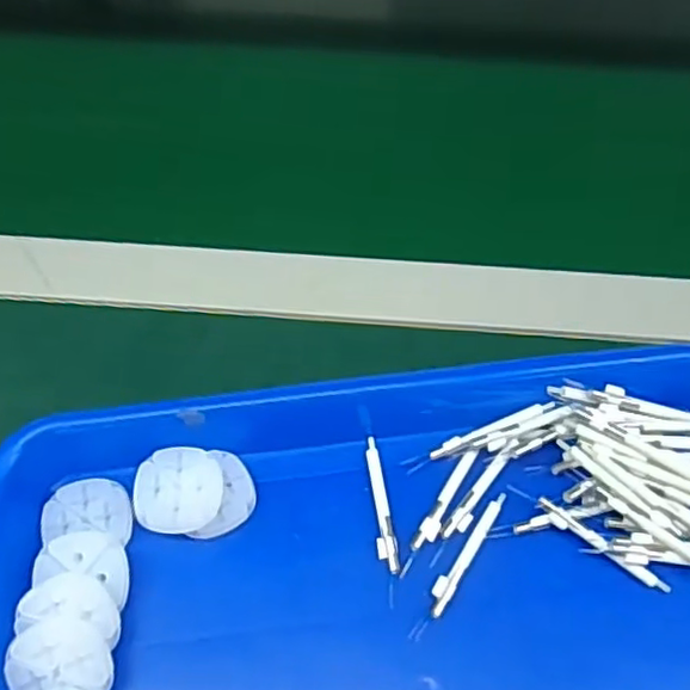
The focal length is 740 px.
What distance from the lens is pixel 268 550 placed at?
0.30m

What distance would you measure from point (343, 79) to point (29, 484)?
0.67 meters

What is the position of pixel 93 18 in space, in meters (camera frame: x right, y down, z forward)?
(-0.245, -0.319, 0.720)

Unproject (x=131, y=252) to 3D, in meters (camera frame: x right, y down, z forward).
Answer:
(-0.107, -0.046, 0.369)

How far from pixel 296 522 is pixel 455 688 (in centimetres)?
8.8

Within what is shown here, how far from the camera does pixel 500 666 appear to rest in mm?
283

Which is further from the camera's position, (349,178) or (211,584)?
(349,178)

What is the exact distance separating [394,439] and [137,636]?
0.13m

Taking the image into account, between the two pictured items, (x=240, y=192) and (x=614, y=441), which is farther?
(x=240, y=192)

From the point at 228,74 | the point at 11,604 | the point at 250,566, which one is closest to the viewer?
the point at 11,604

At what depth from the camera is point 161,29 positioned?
767 millimetres

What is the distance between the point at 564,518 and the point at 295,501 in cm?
11.2

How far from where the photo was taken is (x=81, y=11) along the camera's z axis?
27.97 inches

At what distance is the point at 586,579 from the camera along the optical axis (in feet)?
0.97

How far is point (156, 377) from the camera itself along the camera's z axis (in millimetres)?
352

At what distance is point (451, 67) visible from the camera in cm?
85.5

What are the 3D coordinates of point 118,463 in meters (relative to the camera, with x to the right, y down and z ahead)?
(-0.095, 0.050, 0.310)

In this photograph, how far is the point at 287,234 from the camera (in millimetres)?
896

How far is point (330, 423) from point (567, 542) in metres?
0.11

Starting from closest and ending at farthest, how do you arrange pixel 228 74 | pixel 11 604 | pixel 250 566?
pixel 11 604 → pixel 250 566 → pixel 228 74

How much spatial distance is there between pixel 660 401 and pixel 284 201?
0.62 m

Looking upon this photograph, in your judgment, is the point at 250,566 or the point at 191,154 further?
the point at 191,154

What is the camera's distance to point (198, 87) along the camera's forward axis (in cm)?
80.7
